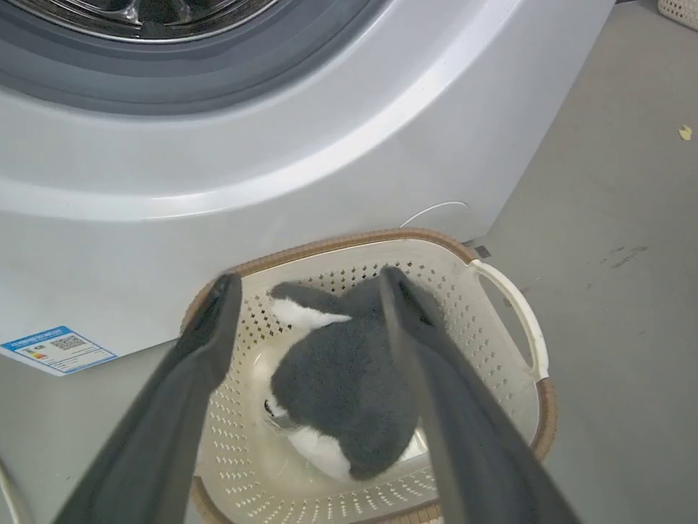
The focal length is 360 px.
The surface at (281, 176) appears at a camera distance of 30 cm.
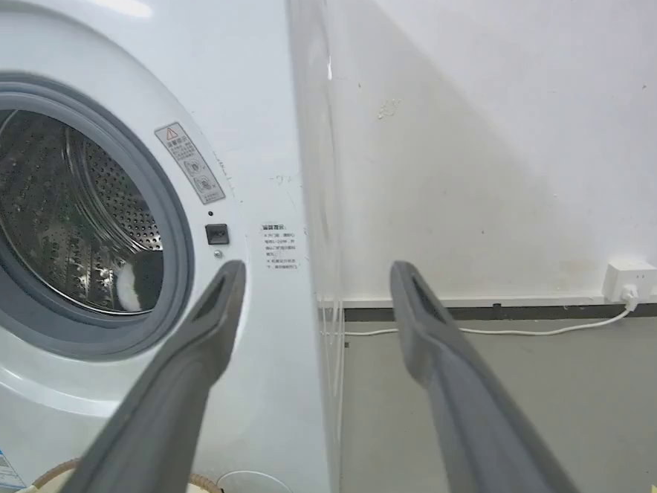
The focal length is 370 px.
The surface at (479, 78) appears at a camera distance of 76 cm.
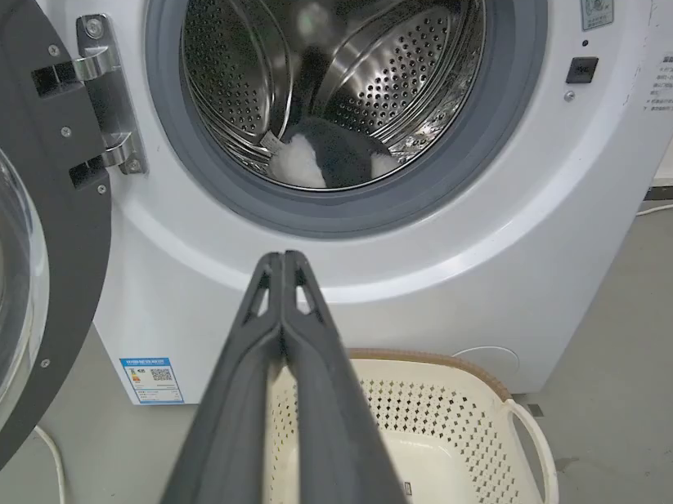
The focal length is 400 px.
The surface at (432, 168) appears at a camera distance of 44 cm.
